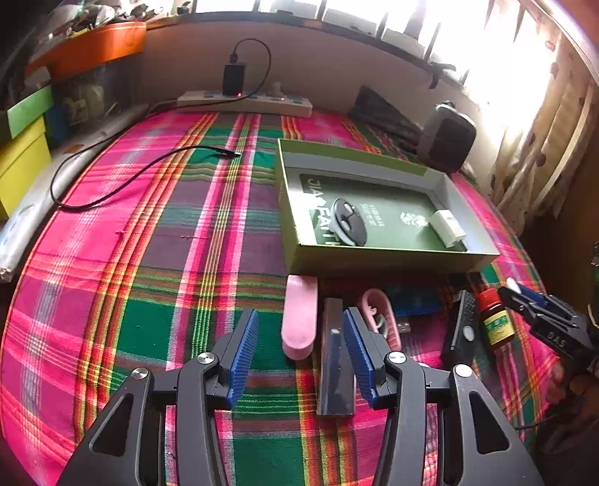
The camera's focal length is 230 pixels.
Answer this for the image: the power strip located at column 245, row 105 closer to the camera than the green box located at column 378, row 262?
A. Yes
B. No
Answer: B
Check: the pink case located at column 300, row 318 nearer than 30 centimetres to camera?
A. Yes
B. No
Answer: A
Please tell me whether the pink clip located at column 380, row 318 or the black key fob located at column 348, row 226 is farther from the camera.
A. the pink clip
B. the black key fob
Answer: B
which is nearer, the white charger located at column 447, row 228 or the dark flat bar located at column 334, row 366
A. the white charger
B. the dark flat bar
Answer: B
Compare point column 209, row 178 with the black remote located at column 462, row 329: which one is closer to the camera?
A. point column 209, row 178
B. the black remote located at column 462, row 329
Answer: B
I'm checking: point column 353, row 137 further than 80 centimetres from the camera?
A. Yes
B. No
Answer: B
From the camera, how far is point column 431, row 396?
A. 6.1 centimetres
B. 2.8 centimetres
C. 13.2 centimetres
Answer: A
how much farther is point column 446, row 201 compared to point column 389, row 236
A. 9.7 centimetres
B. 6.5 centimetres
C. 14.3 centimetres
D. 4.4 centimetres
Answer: B
